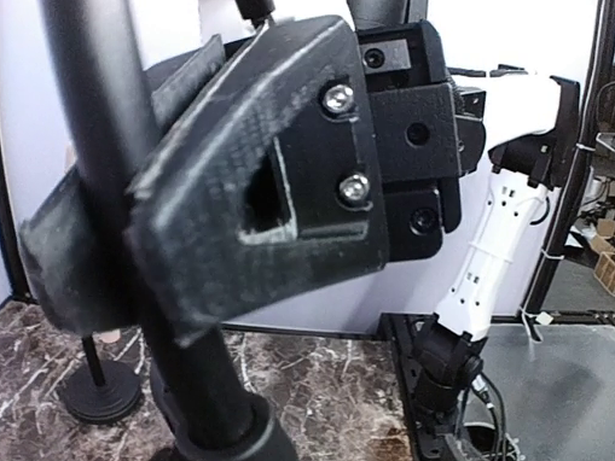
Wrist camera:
How much farther pixel (480, 29) is than pixel (358, 112) from the camera: 42.8 centimetres.
The range from the camera to pixel (578, 298) is 226.1 centimetres.
Pixel (96, 427) and pixel (481, 263) are 51.0 centimetres apart.
From the look of it, pixel (96, 427) is 44.0 centimetres from the camera.
Along the camera's viewing axis, pixel (349, 355) is 62.4 centimetres out.
The camera sees pixel (481, 263) at a depth of 43.0 centimetres.
Pixel (154, 433) appears at a camera distance of 45.1 centimetres.
